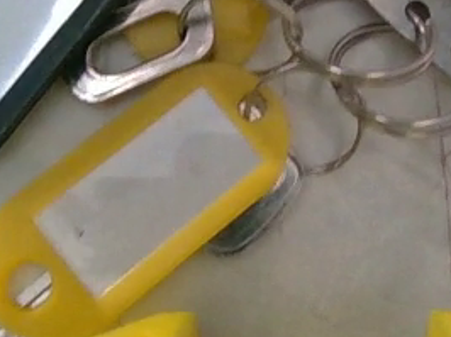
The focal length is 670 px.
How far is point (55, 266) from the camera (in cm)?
9.2
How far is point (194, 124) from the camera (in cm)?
9.8
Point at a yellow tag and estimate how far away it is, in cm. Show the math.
Pixel: (177, 166)
Endpoints: (81, 145), (182, 262)
Apparent size = sqrt((182 - 81)**2 + (262 - 145)**2) = 155 px
Actual size ~ 2.2 cm
Distance from the camera = focal length * actual size / apparent size = 670 * 2.2 / 155 = 9.5 cm
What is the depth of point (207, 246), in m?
0.098
